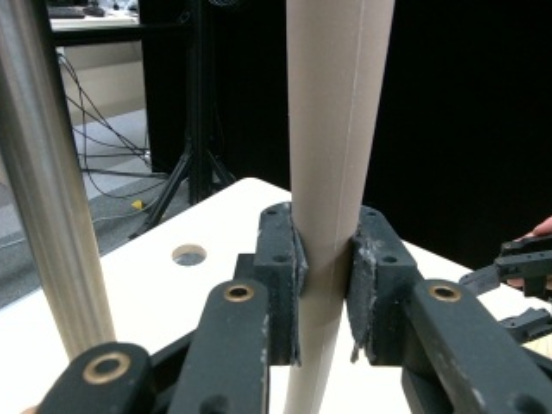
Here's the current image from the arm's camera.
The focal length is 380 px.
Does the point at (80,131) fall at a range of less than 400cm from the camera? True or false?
True.
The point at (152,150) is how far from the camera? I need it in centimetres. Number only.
156.1
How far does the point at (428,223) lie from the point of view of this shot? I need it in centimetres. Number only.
112.1
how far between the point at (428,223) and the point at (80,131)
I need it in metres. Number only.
1.798
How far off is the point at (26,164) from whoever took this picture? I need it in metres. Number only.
0.096
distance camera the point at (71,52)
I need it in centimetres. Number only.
143.8
